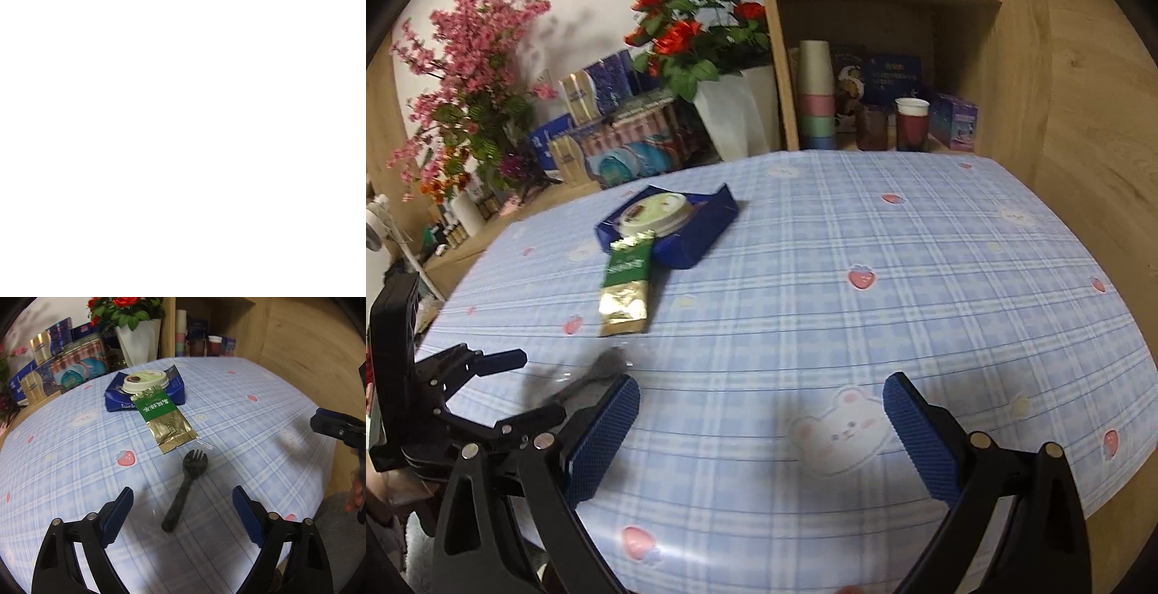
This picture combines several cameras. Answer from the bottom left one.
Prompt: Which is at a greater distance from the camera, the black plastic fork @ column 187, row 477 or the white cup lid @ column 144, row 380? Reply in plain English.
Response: The white cup lid is the more distant one.

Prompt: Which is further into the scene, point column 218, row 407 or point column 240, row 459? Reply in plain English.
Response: Point column 218, row 407 sits farther back.

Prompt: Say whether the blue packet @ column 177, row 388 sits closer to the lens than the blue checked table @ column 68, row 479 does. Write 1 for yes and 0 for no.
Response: 0

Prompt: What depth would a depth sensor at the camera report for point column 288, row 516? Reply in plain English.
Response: Somewhere near 13 cm.

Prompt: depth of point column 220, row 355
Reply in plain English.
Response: 63 cm, roughly.

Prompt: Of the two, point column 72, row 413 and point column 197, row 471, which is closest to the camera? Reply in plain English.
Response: Pretty sure it's point column 197, row 471.

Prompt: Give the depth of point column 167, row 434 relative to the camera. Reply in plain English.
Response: 19 cm from the camera.

